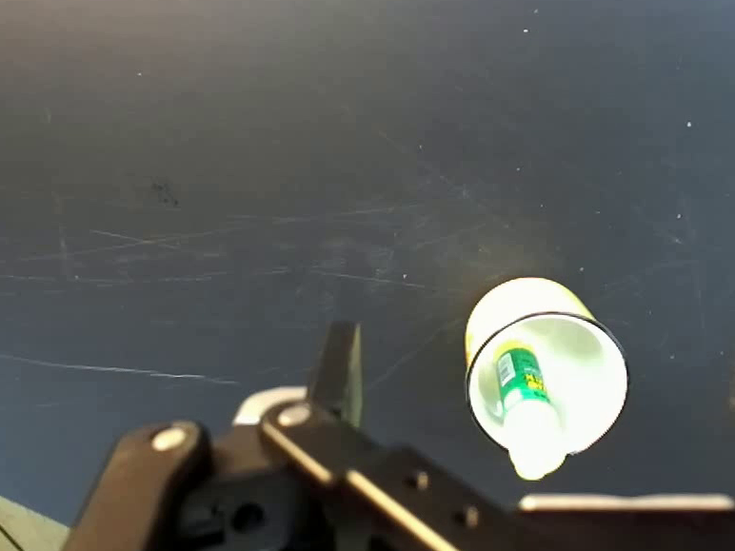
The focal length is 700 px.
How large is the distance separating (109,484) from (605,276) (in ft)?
1.362

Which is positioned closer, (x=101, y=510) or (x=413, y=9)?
(x=101, y=510)

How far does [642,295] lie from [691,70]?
0.149 m

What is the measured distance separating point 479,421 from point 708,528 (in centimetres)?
32.2

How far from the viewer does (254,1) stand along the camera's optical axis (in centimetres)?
43.2

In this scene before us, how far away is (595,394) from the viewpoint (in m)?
0.424

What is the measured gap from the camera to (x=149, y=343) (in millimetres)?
505

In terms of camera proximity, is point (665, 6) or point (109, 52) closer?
point (665, 6)

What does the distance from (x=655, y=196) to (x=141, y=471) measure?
1.364ft

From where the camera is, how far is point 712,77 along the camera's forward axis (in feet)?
1.383

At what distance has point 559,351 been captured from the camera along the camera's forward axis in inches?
18.70

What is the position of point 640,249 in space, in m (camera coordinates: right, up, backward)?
(0.183, 0.017, -0.457)

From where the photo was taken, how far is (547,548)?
0.248ft

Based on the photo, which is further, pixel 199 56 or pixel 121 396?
pixel 121 396

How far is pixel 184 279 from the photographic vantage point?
488 millimetres

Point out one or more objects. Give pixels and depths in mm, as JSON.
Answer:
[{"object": "bottle", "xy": [526, 388], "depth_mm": 406}]

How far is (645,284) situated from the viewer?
464 millimetres

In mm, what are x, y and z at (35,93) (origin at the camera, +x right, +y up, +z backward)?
(-210, 116, -461)
